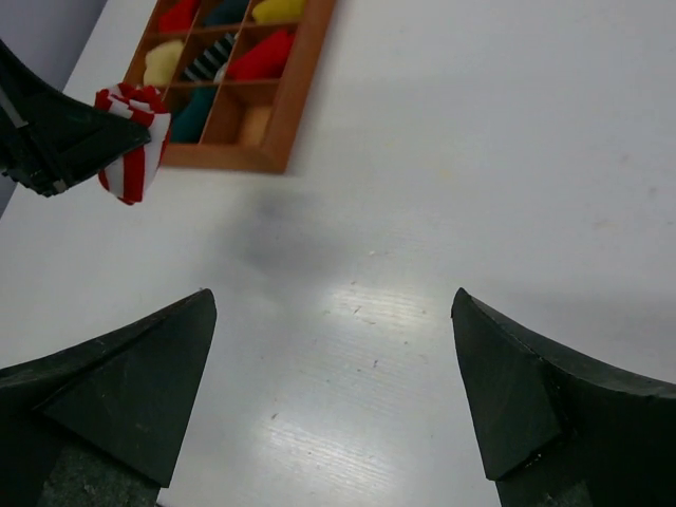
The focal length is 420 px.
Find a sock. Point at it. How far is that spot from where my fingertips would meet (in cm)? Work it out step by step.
Where the fingertips would meet: at (331, 303), depth ≈ 14.9 cm
Sock: at (205, 66), depth ≈ 51.5 cm
Ahead = object depth − fingertip depth = 51.5 − 14.9 = 36.6 cm
Right of the fingertips ≈ -17.1 cm
Down from the fingertips ≈ -25.0 cm
Total distance = √(ahead² + right² + down²) = √(36.6² + (-17.1)² + (-25.0)²) = 47.5 cm
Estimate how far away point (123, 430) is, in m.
0.090
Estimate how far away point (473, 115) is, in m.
0.412
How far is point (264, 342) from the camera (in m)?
0.412
